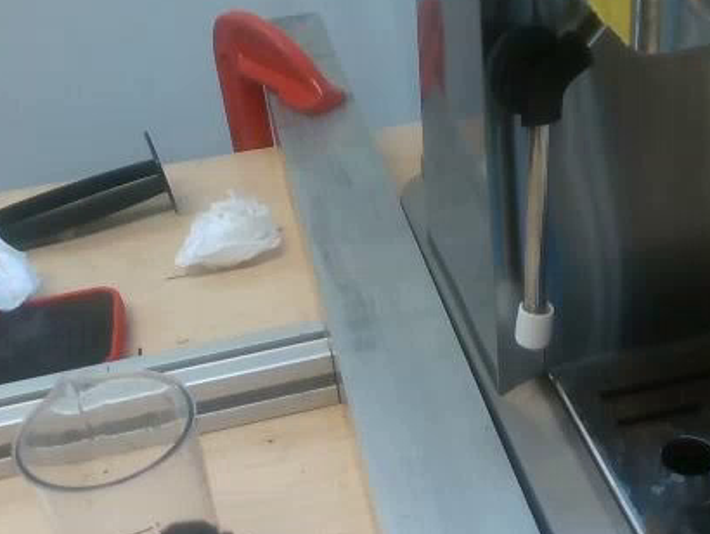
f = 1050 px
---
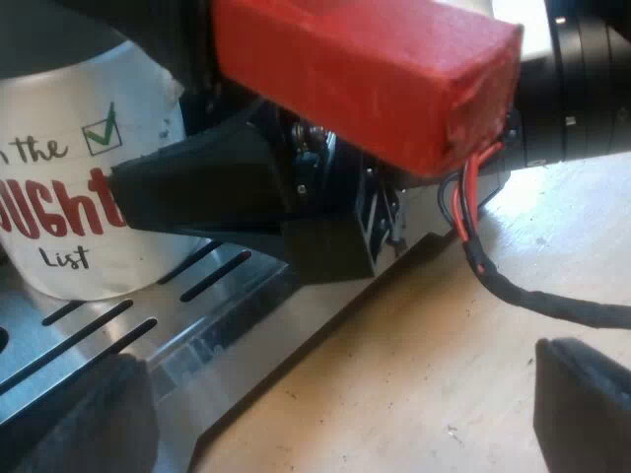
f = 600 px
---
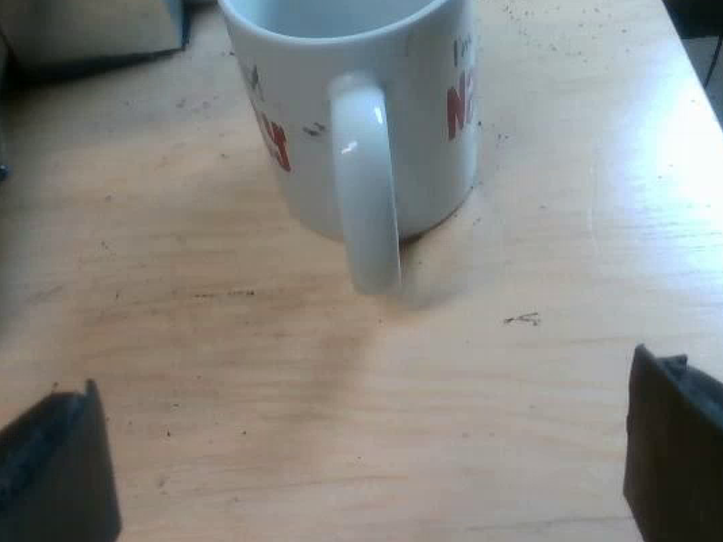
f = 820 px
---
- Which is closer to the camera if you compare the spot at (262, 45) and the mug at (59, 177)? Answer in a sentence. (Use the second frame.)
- Between the mug at (59, 177) and the spot at (262, 45), the nearer to the camera turns out to be the spot at (262, 45).
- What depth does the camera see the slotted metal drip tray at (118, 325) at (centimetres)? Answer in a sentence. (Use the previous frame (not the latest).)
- The camera is separated from the slotted metal drip tray at (118, 325) by 23.0 cm.
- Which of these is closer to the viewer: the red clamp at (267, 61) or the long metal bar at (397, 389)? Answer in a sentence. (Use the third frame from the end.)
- Looking at the red clamp at (267, 61) and the long metal bar at (397, 389), what sits nearer the lens is the long metal bar.
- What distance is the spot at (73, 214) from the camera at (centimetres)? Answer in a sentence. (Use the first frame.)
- As far as I can tell, the spot at (73, 214) is 63.3 cm from the camera.
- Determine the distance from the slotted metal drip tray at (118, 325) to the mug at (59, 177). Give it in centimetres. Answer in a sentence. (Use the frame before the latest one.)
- The straight-line distance between the slotted metal drip tray at (118, 325) and the mug at (59, 177) is 6.4 cm.
